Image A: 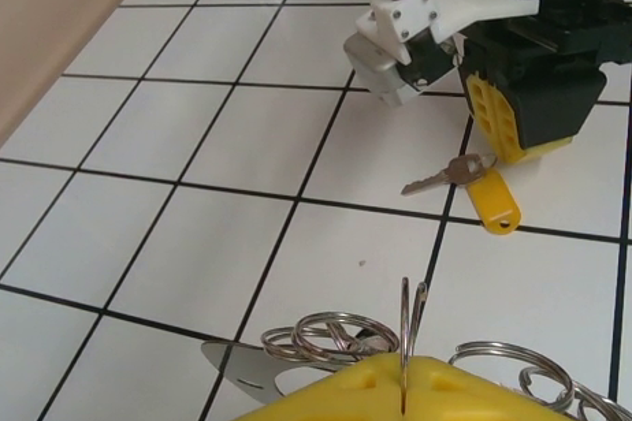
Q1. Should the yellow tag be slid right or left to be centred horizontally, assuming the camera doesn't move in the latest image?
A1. left

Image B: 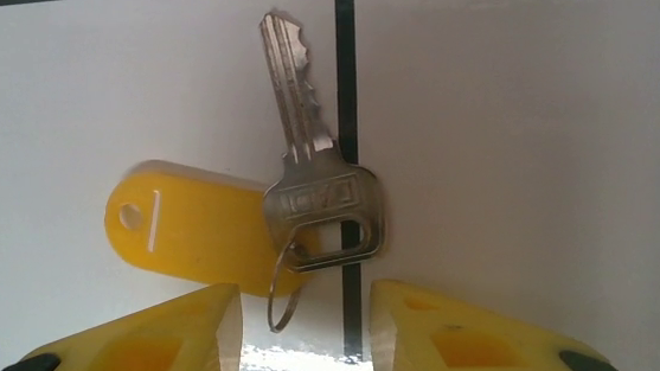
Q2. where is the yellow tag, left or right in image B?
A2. left

